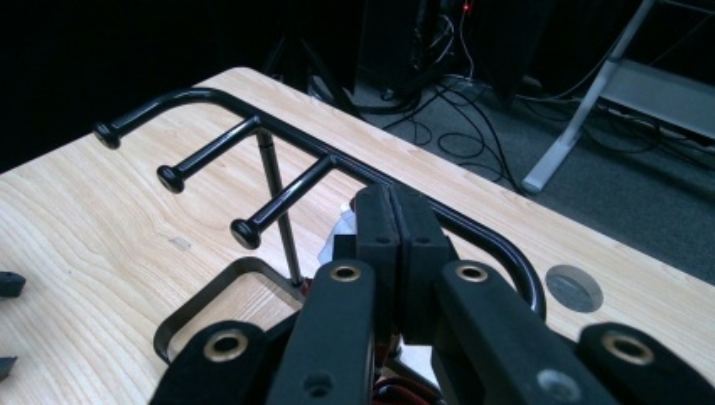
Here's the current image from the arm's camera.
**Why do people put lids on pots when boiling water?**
A lid traps heat, so the water boils faster.

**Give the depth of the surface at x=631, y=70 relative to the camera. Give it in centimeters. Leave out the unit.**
125.6

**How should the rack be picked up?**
Grip its upright post firmly.

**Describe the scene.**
A black metal rack with several pegs stands on a light wooden table, with a dark gripper in front of it. Behind the table, loose cables lie on a grey carpet near a metal leg of another piece of furniture.

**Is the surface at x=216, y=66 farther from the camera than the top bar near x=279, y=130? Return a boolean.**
true

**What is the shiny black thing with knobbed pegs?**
It looks like a metal rack or stand for hanging things.

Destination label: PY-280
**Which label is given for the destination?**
PY-280

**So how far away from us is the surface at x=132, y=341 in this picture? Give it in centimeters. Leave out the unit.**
28.6

